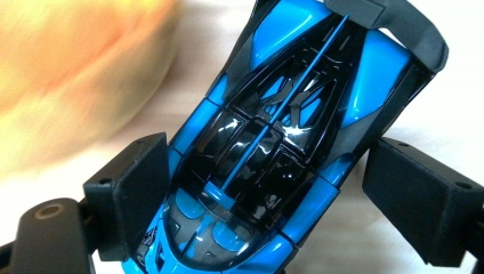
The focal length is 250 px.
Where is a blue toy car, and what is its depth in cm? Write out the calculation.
Pixel: (320, 80)
Edge pixels: (209, 92), (338, 192)
Apparent size = √((338 - 209)² + (192 - 92)²) = 163 px
Actual size ≈ 5.3 cm
Distance = focal length · actual size / apparent size = 250 · 5.3 / 163 = 8.1 cm
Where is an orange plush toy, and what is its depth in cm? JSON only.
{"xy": [88, 48], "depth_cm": 6.7}
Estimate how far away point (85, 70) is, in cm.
6.8
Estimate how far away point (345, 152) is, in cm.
7.6
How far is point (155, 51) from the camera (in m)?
0.08
